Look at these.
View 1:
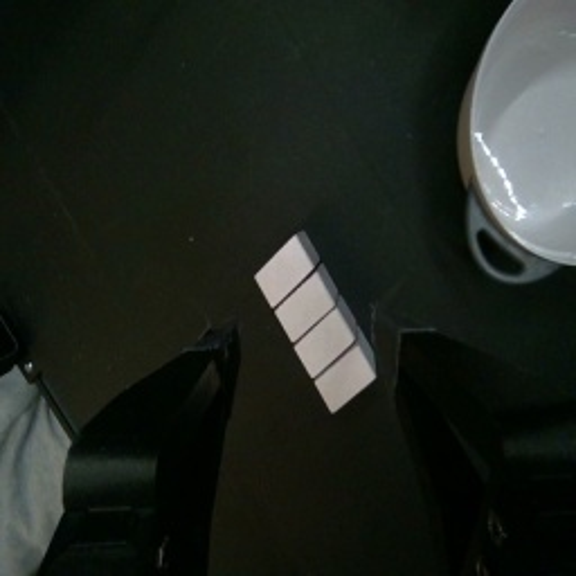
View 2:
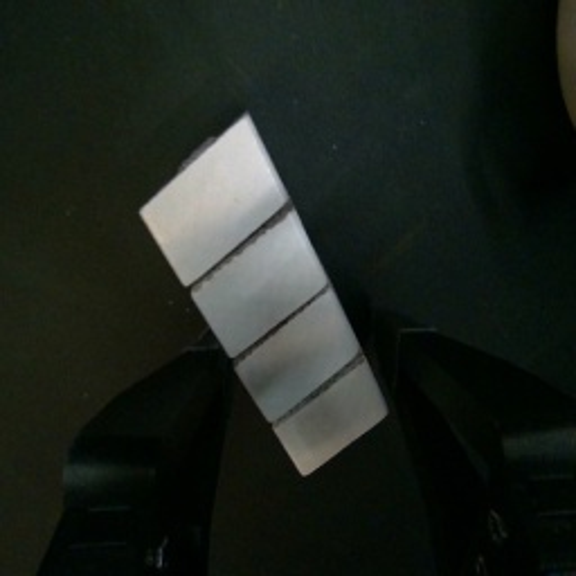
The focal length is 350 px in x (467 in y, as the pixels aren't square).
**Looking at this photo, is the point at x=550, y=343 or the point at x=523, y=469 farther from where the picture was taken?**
point at x=550, y=343

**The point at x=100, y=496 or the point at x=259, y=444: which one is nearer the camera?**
point at x=100, y=496

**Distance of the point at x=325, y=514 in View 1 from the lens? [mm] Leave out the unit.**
300

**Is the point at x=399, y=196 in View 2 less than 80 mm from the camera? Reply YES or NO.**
NO

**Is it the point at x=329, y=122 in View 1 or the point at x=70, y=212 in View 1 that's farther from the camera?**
point at x=70, y=212 in View 1

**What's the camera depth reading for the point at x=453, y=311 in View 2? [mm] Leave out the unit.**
155

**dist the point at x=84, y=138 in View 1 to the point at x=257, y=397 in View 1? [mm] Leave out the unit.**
229

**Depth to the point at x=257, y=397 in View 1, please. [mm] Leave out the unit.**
301

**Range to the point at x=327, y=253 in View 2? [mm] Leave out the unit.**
147

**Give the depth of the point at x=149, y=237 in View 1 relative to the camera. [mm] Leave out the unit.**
306

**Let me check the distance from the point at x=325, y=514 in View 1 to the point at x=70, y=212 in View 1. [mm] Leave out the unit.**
303

